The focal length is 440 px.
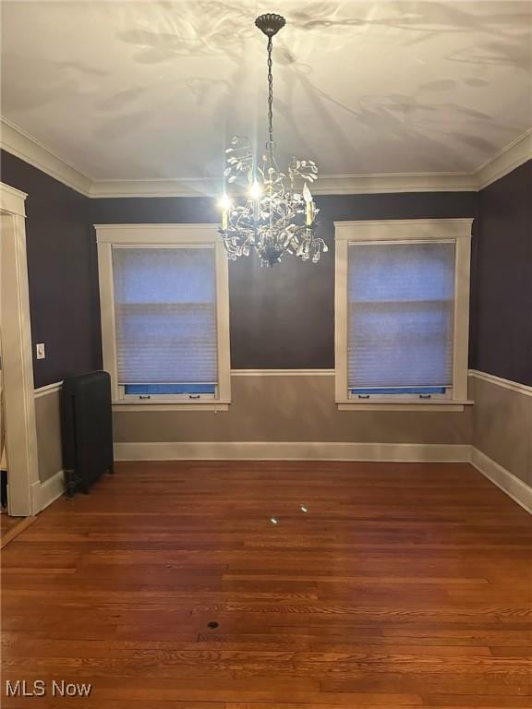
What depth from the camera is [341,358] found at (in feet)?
14.1

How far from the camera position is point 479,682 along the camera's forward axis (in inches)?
71.7

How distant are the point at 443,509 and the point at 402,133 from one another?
2746 millimetres

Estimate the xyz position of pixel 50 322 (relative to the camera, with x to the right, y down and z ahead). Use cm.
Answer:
(-173, -26, 355)

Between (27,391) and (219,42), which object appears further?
(27,391)

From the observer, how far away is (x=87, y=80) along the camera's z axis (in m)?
2.38

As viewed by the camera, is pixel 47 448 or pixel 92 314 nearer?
pixel 47 448

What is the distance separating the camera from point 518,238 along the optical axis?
11.3 feet

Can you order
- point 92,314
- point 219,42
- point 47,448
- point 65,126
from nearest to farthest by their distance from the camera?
point 219,42 → point 65,126 → point 47,448 → point 92,314

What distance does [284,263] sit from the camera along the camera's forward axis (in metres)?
4.24

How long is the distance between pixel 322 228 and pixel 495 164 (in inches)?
59.1

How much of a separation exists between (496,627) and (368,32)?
9.30 ft

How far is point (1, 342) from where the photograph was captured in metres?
3.16

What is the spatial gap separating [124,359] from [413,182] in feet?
10.6

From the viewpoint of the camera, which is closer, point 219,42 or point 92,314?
point 219,42

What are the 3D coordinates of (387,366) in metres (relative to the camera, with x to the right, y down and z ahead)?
(1.17, 0.11, 4.29)

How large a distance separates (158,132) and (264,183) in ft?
4.27

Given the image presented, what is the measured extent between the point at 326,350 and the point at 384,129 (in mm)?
1992

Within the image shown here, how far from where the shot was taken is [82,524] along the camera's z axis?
3168mm

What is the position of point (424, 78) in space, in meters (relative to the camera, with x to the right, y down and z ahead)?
(0.85, -1.48, 2.37)

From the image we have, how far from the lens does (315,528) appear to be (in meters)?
3.06

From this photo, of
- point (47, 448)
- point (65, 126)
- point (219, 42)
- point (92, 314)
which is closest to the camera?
point (219, 42)

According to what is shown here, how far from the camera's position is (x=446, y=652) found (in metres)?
1.97
